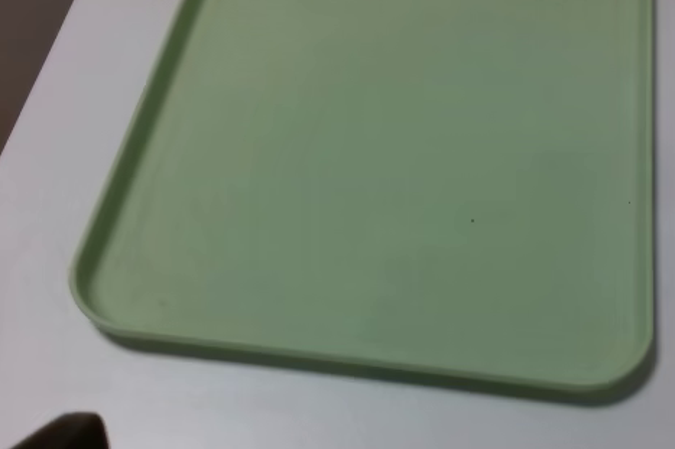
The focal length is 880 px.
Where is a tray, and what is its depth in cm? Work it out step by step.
Pixel: (383, 168)
Endpoints: (123, 147), (651, 147)
Apparent size = 651 - 123 = 528 px
Physical size ≈ 27.5 cm
Distance = focal length · physical size / apparent size = 880 · 27.5 / 528 = 45.8 cm
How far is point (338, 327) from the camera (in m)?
0.40
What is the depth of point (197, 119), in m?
0.48
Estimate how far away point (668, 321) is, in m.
0.41
